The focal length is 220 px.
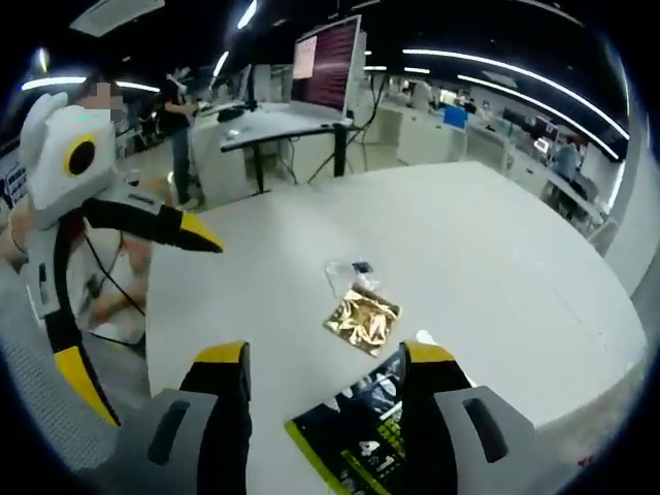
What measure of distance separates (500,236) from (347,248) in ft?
1.052

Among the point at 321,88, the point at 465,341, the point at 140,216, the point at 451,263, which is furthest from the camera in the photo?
the point at 321,88

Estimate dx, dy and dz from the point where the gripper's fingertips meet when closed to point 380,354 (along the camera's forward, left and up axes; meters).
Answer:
(0.057, -0.039, -0.044)

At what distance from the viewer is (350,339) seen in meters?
0.197

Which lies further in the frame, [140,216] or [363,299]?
[363,299]

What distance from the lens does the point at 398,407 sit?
0.460 ft

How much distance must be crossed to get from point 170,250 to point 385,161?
285.7 centimetres

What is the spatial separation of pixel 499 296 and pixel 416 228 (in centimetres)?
17.6

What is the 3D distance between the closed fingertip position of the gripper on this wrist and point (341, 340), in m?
0.077

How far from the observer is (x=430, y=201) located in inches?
16.36

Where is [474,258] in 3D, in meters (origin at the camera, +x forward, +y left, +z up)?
(0.286, -0.233, -0.015)

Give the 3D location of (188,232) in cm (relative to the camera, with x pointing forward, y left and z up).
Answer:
(15.7, 11.6, 1.4)

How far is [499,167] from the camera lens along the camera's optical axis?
49.78 inches

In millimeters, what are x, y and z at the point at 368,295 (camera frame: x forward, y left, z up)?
(239, -47, -52)

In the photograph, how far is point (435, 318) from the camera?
0.213 metres

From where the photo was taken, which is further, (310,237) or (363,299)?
(310,237)

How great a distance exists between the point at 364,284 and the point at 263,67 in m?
5.187

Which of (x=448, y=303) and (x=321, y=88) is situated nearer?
(x=448, y=303)

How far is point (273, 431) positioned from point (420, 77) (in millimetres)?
5591

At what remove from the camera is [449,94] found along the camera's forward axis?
324.3 centimetres

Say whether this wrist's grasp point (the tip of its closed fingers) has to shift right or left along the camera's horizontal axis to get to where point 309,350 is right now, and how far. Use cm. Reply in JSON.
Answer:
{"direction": "left", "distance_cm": 2.7}

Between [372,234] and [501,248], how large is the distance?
0.253 meters

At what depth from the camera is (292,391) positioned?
0.517 ft

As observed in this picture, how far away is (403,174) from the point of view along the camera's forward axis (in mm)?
522

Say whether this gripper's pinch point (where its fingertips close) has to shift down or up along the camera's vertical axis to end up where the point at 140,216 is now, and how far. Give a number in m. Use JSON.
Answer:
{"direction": "up", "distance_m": 0.082}

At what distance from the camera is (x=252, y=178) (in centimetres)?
178.4

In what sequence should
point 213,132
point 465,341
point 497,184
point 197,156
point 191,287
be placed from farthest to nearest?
point 197,156 → point 213,132 → point 497,184 → point 191,287 → point 465,341
